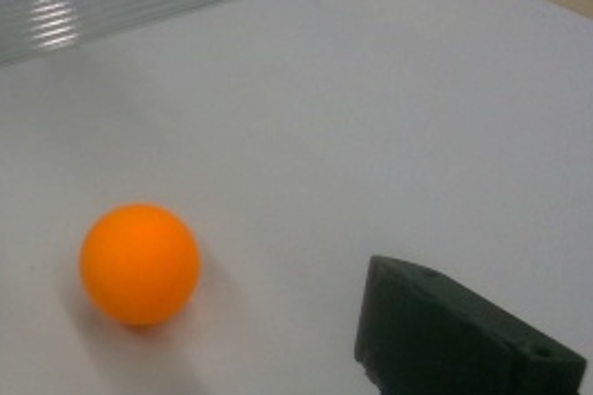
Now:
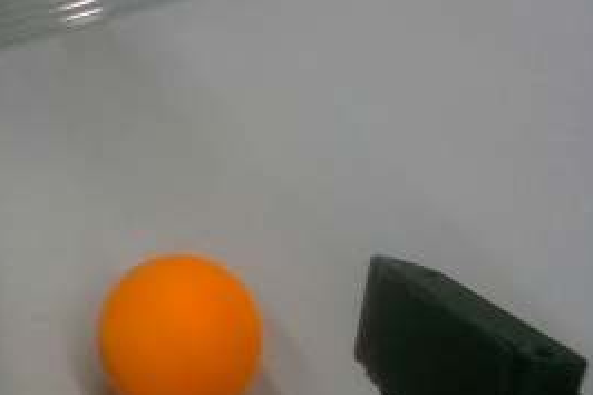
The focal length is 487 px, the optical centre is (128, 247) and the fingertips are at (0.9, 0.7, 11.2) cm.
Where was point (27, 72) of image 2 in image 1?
[17, 86]
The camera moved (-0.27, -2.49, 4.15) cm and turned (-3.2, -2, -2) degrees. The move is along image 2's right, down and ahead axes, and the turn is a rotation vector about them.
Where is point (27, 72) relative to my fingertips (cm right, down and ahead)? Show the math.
Match in image 1: (17, 86)
Lens distortion: small
Without the rotation = (17, 86) rotated by (3.2, 2, 2) degrees = (39, 53)
Disparity in y = 53 − 72 = -19 px
Pixels from centre = 53 − 247 = -194 px
Depth = (focal length × move down − pixels from centre × move ahead) / disparity = (487 × (-2.49) − (-194) × 4.15) / (-19) = (-1212.63 − (-805.1)) / (-19) = -407.53 / (-19) = 21.4 cm
Right of the camera = (x − centre x) × depth / focal length = (27 − 128) × 21.4 / 487 = -4.4 cm
Down from the camera = (y − centre y) × depth / focal length = (72 − 247) × 21.4 / 487 = -7.7 cm
Offset = (right, down, depth) − fingertips = (-4.4, -7.7, 21.4) − (0.9, 0.7, 11.2) = (-5.3, -8.4, 10.2) cm
Between the fingers? no
